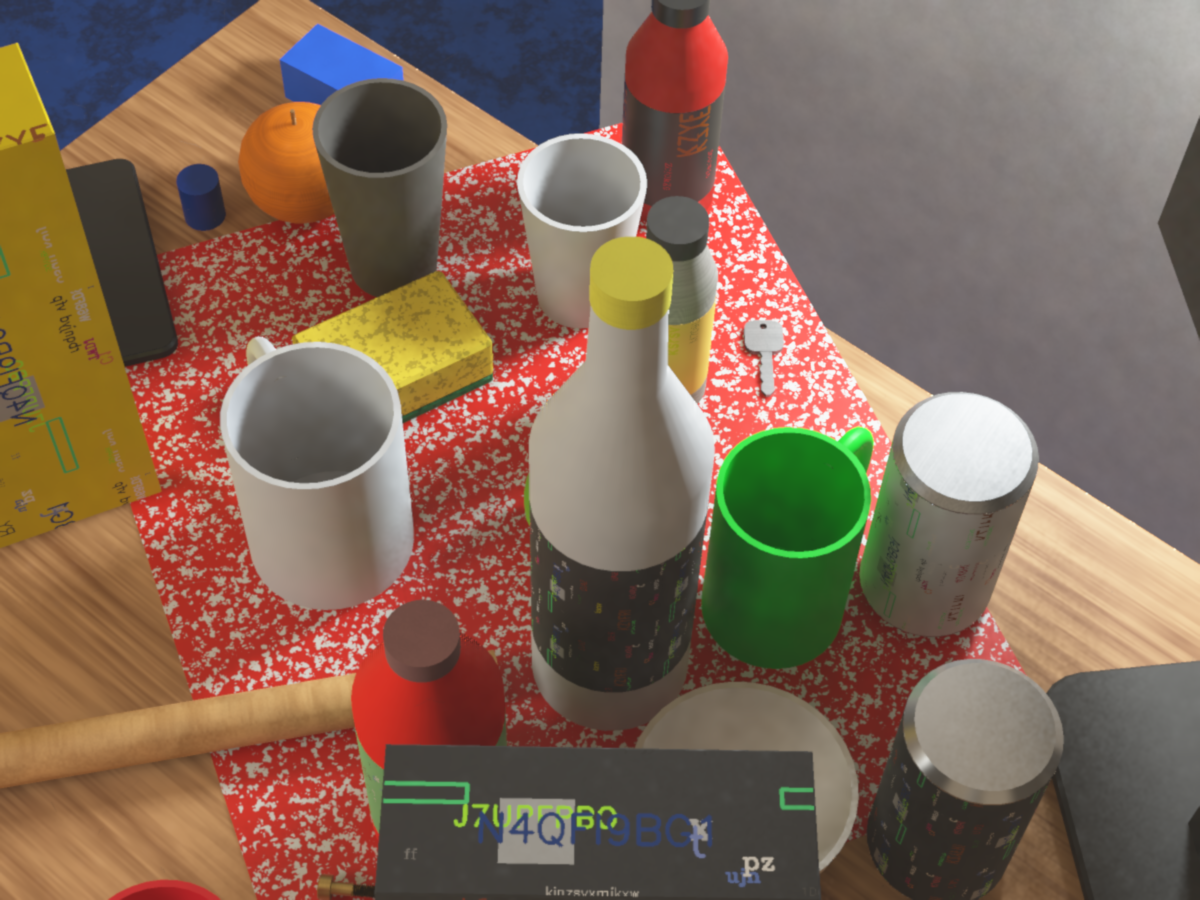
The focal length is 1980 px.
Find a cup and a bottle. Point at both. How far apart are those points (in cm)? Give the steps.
Cup: pixel (579, 198), depth ≈ 106.3 cm
Bottle: pixel (618, 506), depth ≈ 78.5 cm
Offset across the image ≈ 15.8 cm
Depth offset = 106.3 − 78.5 = 27.8 cm
Straight-line distance = √(offset across the image² + depth offset²) = √(15.8² + 27.8²) = 32.0 cm
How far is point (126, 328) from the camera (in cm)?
106.1
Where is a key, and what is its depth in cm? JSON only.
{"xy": [764, 348], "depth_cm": 106.9}
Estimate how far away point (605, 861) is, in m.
0.69
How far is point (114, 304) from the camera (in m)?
1.07
